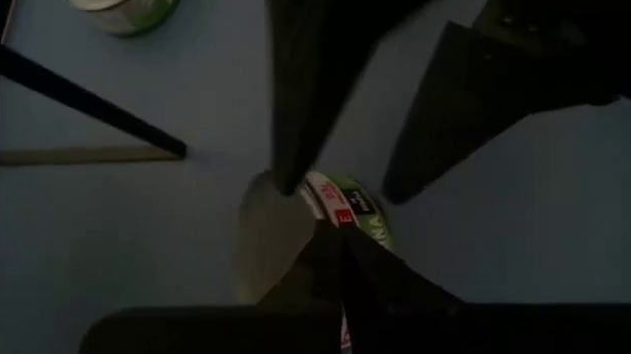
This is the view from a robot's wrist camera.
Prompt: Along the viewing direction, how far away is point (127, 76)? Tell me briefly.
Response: 25.4 cm, roughly.

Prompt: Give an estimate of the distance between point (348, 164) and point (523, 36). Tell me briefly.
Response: Estimated: 11.8 cm.

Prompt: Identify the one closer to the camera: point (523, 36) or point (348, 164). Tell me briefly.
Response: Closer: point (523, 36)

